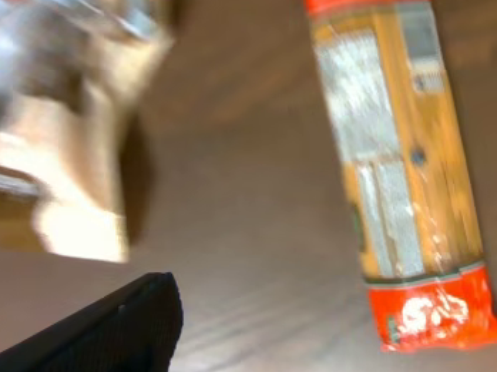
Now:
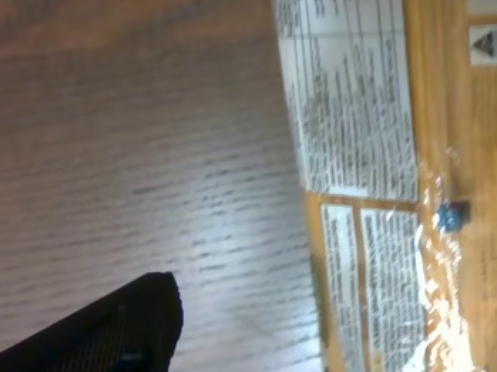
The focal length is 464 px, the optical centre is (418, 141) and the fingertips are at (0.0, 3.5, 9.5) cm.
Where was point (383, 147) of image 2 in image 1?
[381, 132]
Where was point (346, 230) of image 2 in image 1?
[369, 177]
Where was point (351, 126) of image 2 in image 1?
[366, 126]
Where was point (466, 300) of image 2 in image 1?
[432, 201]
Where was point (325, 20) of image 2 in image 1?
[348, 81]
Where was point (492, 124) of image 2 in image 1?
[427, 117]
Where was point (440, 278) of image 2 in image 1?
[419, 192]
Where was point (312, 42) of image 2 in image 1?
[343, 92]
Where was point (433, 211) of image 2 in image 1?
[410, 158]
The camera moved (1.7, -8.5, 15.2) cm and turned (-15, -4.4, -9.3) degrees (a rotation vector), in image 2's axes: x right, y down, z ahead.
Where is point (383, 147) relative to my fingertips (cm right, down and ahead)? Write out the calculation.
In image 1: (381, 132)
Lens distortion: small
Without the rotation = (381, 132) rotated by (15, 4.4, 9.3) degrees = (428, 4)
Disparity in y = 4 − 147 = -143 px
Pixels from centre = 4 − 141 = -137 px
Depth = (focal length × move down − pixels from centre × move ahead) ÷ disparity = (464 × (-8.5) − (-137) × 15.2) ÷ (-143) = (-3944 − (-2082.4)) ÷ (-143) = -1861.6 ÷ (-143) = 13.0 cm
Right of the camera = (x − centre x) × depth ÷ focal length = (383 − 418) × 13.0 ÷ 464 = -1.0 cm
Down from the camera = (y − centre y) × depth ÷ focal length = (147 − 141) × 13.0 ÷ 464 = 0.2 cm
Offset = (right, down, depth) − fingertips = (-1.0, 0.2, 13.0) − (0.0, 3.5, 9.5) = (-1.0, -3.3, 3.5) cm
Between the fingers? no
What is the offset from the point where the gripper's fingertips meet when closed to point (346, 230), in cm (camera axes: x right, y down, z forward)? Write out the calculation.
In image 1: (369, 177)
Lens distortion: small
Without the rotation = (369, 177) rotated by (15, 4.4, 9.3) degrees = (409, 49)
Disparity in y = 49 − 230 = -181 px
Pixels from centre = 49 − 141 = -92 px
Depth = (focal length × move down − pixels from centre × move ahead) ÷ disparity = (464 × (-8.5) − (-92) × 15.2) ÷ (-181) = (-3944 − (-1398.4)) ÷ (-181) = -2545.6 ÷ (-181) = 14.1 cm
Right of the camera = (x − centre x) × depth ÷ focal length = (346 − 418) × 14.1 ÷ 464 = -2.2 cm
Down from the camera = (y − centre y) × depth ÷ focal length = (230 − 141) × 14.1 ÷ 464 = 2.7 cm
Offset = (right, down, depth) − fingertips = (-2.2, 2.7, 14.1) − (0.0, 3.5, 9.5) = (-2.2, -0.8, 4.6) cm
Between the fingers? no
